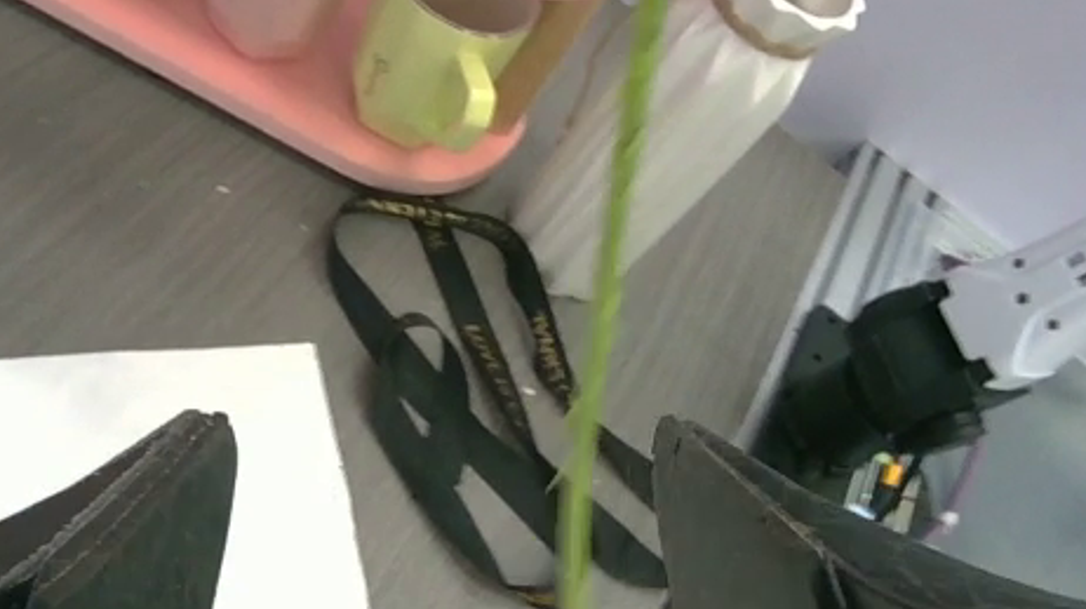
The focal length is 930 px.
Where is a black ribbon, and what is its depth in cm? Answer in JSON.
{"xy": [431, 457], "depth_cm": 49.3}
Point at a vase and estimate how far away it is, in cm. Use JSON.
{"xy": [755, 10], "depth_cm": 40.1}
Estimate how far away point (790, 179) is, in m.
0.730
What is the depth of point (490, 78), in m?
0.463
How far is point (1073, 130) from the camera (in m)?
0.710
